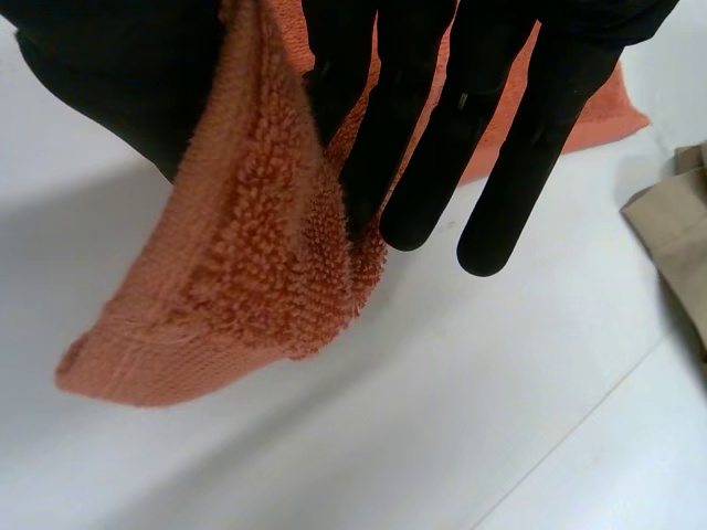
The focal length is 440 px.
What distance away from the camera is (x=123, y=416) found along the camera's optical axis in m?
0.15

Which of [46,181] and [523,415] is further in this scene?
[523,415]

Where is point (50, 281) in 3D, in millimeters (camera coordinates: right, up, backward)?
(-105, -7, -151)

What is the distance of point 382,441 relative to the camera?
0.19 meters

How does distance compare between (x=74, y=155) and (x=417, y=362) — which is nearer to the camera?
(x=74, y=155)

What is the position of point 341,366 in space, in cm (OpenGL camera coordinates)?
(-0.3, -4.6, -19.1)

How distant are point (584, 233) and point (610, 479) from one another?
144 millimetres

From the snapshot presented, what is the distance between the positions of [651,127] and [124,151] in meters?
0.35

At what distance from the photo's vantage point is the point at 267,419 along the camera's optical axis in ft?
0.57

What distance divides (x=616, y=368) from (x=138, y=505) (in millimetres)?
262

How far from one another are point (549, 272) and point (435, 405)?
0.350ft

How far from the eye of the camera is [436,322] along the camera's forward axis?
214 mm

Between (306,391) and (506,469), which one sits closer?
(306,391)

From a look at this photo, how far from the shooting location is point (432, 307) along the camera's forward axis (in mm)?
215

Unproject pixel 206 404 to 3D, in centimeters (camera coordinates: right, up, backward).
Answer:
(-5.5, -5.5, -16.6)

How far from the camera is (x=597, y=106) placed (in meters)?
0.28

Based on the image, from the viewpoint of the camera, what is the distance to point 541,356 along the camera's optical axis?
0.786ft

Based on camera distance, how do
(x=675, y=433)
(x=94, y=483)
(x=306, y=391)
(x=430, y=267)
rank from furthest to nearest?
1. (x=675, y=433)
2. (x=430, y=267)
3. (x=306, y=391)
4. (x=94, y=483)

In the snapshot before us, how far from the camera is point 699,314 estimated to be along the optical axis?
266 mm

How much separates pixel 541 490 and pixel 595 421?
0.06 metres

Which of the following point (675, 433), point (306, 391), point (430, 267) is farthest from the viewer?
point (675, 433)

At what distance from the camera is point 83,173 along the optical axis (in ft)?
0.53

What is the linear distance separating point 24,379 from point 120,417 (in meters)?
0.03
